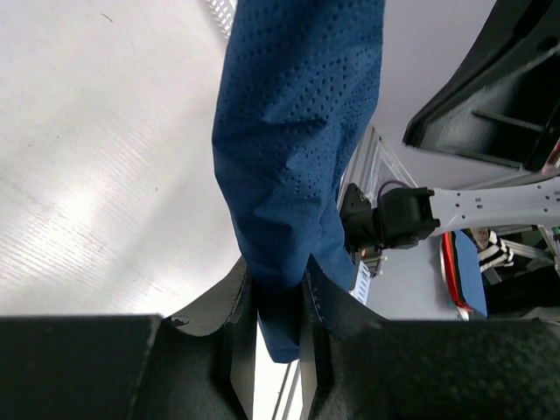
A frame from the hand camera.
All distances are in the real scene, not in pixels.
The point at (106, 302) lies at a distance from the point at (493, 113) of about 32.5cm.
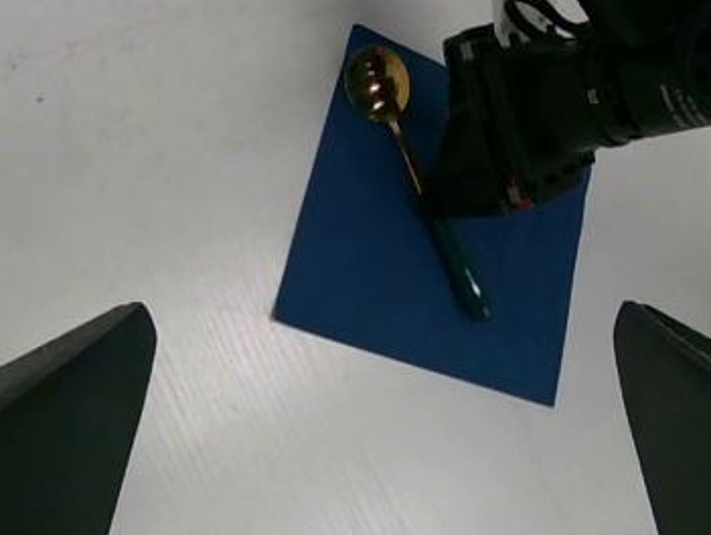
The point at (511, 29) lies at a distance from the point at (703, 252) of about 29.4cm.
